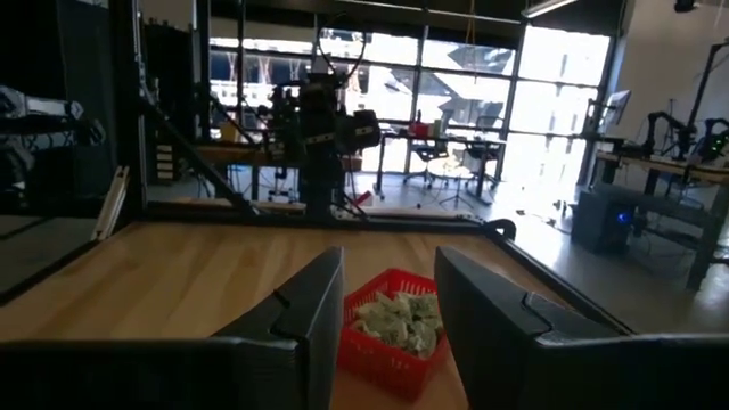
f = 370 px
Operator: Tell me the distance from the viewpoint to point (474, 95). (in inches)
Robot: Approx. 177.3 inches
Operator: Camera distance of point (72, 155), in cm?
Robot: Approx. 107.9 centimeters
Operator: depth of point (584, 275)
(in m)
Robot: Approx. 2.718 meters
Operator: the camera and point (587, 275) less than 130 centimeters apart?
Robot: Nope
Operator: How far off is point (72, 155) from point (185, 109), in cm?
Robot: Approx. 156.4 centimeters
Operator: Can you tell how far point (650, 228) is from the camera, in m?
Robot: Approx. 3.155 meters
